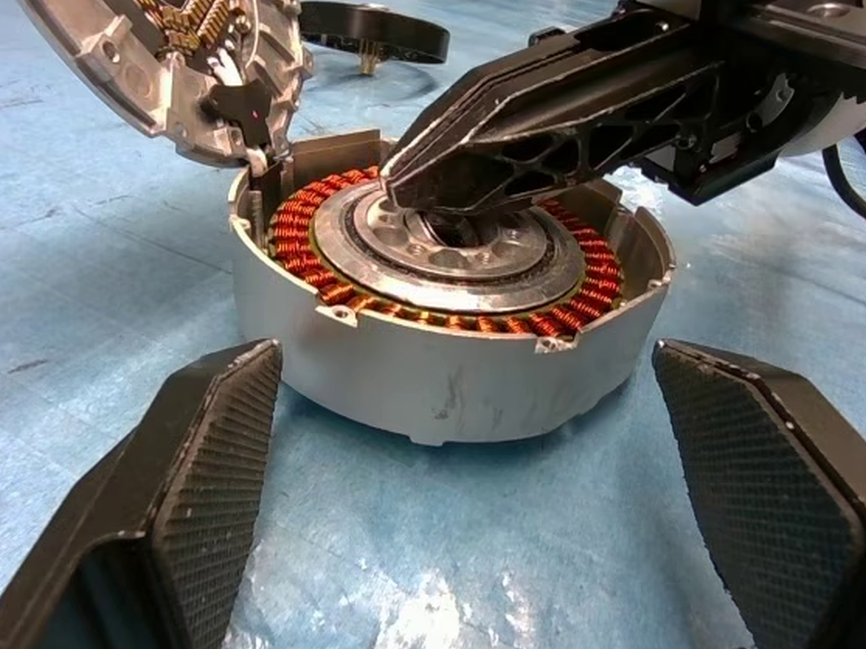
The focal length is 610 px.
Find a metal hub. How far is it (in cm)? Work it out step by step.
Location: (519, 261)
Opposite edges: (313, 232), (583, 274)
Size in the image = sqrt((583 - 313)^2 + (274 - 232)^2) = 273 px
True size: about 5.7 cm
Distance = focal length * true size / size in the image = 610 * 5.7 / 273 = 12.7 cm
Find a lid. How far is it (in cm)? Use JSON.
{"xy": [177, 28], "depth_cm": 12.8}
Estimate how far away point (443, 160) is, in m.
0.12
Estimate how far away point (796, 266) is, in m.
0.22
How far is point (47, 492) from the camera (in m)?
0.10
